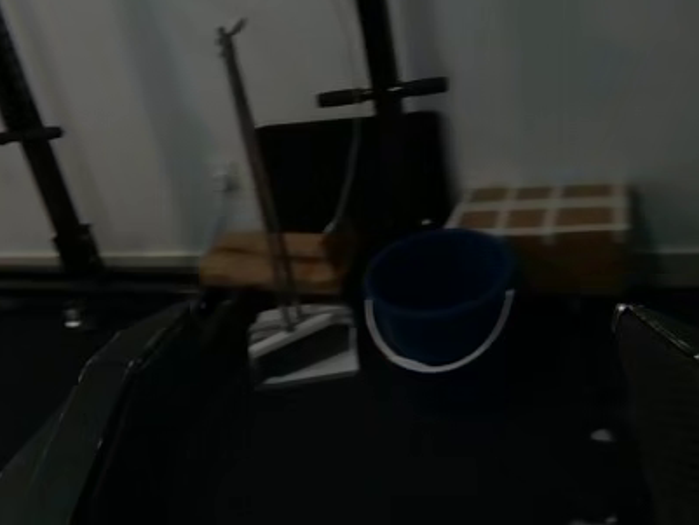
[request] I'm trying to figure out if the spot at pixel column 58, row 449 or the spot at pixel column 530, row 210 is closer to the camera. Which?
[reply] The spot at pixel column 58, row 449
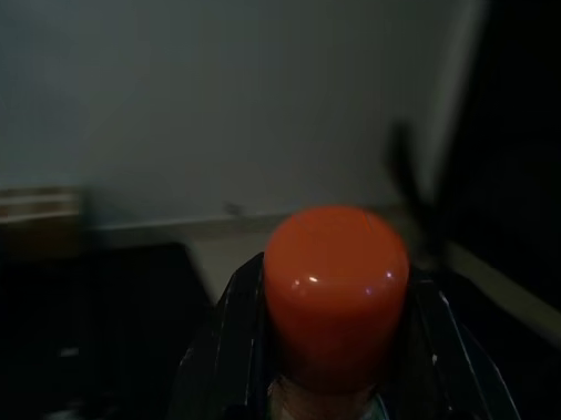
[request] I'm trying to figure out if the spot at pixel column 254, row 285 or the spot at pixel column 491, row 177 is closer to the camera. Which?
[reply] The spot at pixel column 254, row 285
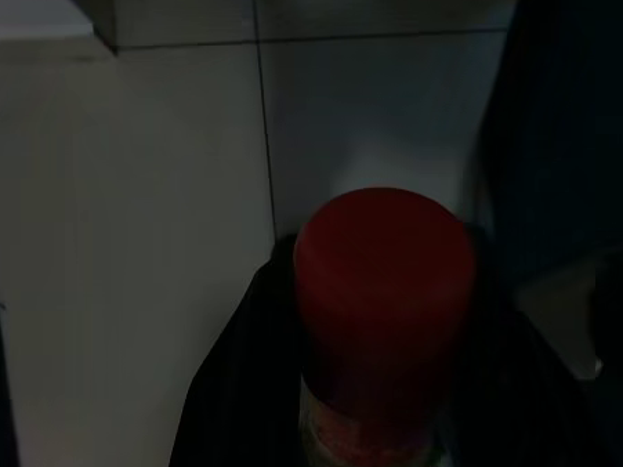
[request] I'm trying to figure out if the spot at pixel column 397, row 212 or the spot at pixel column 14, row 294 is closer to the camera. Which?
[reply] The spot at pixel column 397, row 212
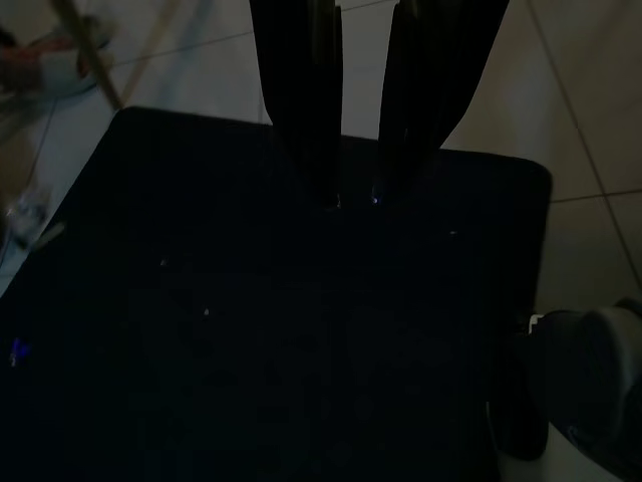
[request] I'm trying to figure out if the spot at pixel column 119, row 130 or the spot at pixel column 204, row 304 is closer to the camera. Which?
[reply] The spot at pixel column 204, row 304
